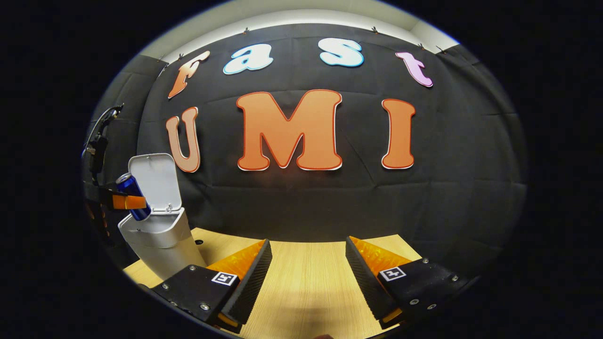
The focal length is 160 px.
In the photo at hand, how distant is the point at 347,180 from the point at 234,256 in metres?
0.468

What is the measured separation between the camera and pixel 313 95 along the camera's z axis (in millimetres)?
440

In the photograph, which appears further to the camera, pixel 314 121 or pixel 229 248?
pixel 229 248

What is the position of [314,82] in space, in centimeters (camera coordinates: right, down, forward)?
(4.6, -36.3, 43.6)

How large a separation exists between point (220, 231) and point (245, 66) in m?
0.882

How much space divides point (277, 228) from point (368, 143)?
20.47 inches

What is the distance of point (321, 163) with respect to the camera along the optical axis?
1.629 ft

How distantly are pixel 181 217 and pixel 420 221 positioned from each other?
959 millimetres

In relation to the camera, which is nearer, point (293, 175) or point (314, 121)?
point (314, 121)

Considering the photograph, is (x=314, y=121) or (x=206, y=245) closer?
(x=314, y=121)

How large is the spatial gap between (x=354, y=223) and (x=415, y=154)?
1.331ft

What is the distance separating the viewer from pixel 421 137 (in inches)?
17.62

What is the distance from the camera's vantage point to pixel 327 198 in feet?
1.757

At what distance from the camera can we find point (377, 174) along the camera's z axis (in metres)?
0.499

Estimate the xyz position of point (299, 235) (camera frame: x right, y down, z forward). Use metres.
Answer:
(-0.009, 0.299, 0.597)

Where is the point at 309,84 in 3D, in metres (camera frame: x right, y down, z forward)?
(0.026, -0.354, 0.439)

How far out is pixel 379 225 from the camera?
0.560m

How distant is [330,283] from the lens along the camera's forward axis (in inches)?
13.75

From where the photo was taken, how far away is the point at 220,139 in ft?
1.644

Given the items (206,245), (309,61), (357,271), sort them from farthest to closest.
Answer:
1. (206,245)
2. (309,61)
3. (357,271)

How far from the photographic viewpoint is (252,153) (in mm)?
502

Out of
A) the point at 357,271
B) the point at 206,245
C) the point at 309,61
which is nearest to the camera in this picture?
the point at 357,271

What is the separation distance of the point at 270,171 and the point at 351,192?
0.304m
